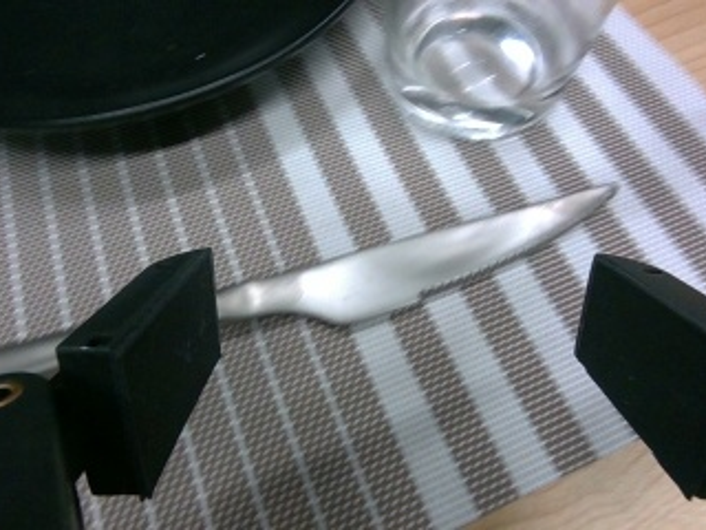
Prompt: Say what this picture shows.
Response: A metal knife lies on a striped placemat near a clear glass and a dark dish, with black gripper fingers at the edges.

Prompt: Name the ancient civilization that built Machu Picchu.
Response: The Inca civilization built Machu Picchu.

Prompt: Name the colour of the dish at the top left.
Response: Black

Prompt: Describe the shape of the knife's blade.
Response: Long, narrowing to a point

Prompt: Could you tell me how far apart the spot at [510, 166] and the knife at [407, 266] really are, in millimetres? Use a full sentence.
Response: distance from the spot at [510, 166] to the knife at [407, 266] is roughly 53 millimetres

Prompt: Answer this for the image: the spot at [676, 319] closer to the camera than the spot at [265, 191]?
Response: yes

